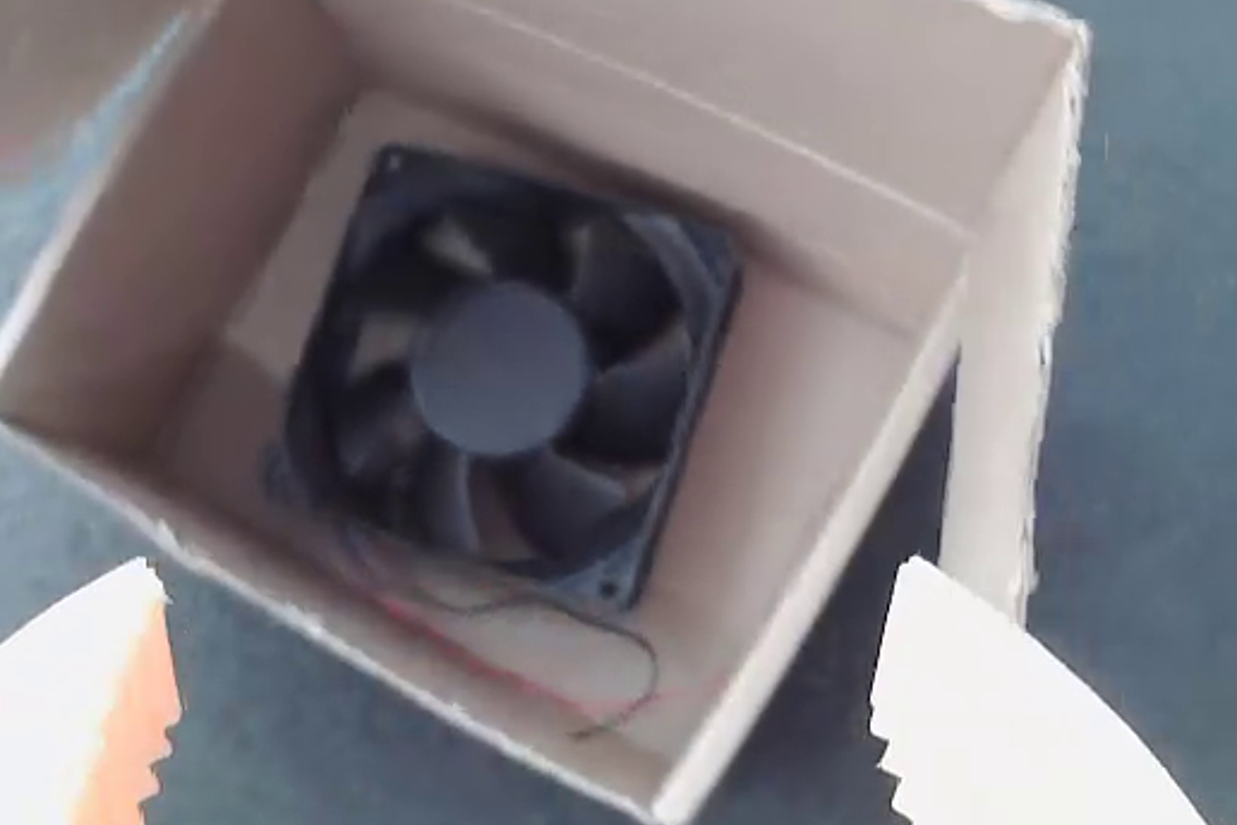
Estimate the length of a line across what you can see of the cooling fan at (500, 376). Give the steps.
Real size ~ 8.9 cm
Endpoints: (443, 556), (562, 188)
Size in pixels = sqrt((562 - 443)**2 + (556 - 188)**2) = 387 px
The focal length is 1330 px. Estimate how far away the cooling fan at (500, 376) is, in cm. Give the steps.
Distance = focal length * real size / size in pixels = 1330 * 8.9 / 387 = 30.6 cm
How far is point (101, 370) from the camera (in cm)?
30.3
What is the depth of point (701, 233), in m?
0.30
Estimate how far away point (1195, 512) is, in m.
0.30
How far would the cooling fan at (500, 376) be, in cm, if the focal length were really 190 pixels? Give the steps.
Distance = focal length * real size / size in pixels = 190 * 8.9 / 387 = 4.4 cm
